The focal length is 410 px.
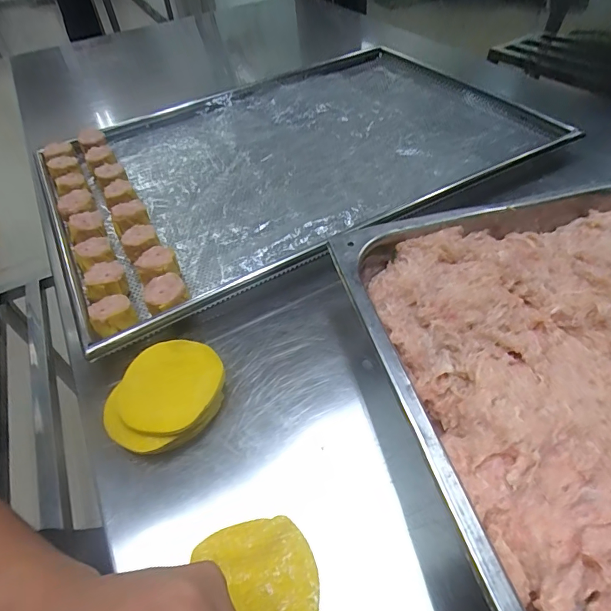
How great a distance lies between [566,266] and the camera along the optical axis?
0.34m

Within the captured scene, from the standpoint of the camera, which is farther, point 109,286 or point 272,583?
point 109,286

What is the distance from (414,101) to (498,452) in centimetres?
59.5

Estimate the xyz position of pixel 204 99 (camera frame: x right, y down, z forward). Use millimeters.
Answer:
(-163, -334, 667)

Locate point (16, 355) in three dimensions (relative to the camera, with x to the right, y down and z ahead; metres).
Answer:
(-0.711, 0.124, 1.014)

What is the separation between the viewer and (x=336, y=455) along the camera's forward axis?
302 millimetres

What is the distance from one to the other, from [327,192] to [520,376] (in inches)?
12.31

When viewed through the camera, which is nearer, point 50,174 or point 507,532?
point 507,532

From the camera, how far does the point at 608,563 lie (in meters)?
0.22

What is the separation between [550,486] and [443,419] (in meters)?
0.07

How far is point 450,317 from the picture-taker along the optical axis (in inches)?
11.82

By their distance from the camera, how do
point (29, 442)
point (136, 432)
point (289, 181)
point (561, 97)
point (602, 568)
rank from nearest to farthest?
point (602, 568) → point (136, 432) → point (289, 181) → point (29, 442) → point (561, 97)

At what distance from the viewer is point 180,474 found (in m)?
0.30

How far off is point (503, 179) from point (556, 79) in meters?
1.11

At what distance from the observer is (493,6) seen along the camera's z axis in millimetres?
1429

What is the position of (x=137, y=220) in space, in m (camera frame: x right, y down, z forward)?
(-0.190, -0.096, 0.464)

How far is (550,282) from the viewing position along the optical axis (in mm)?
335

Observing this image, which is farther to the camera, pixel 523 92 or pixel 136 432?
pixel 523 92

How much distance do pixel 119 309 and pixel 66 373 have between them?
2.872 feet

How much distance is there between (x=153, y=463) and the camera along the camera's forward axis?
0.994 ft

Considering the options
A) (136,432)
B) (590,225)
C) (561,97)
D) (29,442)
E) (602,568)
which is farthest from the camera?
(561,97)

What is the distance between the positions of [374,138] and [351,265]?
342mm

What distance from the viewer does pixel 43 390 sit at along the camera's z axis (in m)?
1.08
